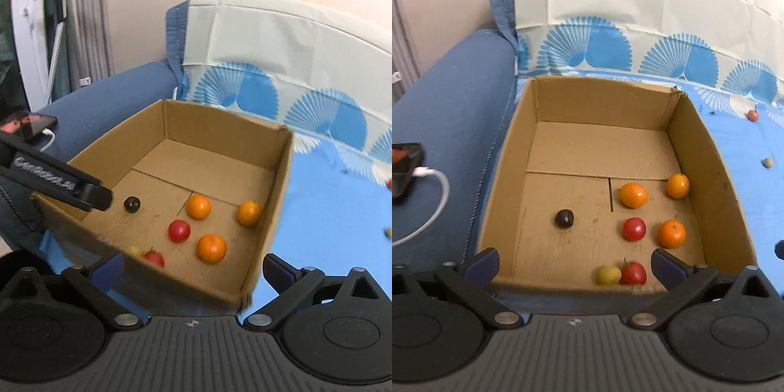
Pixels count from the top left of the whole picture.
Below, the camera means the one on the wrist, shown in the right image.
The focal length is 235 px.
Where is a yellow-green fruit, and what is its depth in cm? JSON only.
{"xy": [608, 275], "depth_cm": 25.8}
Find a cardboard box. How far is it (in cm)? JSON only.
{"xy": [507, 185], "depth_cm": 27.4}
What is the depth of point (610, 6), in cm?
45.4
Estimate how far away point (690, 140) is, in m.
0.351
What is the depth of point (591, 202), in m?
0.344
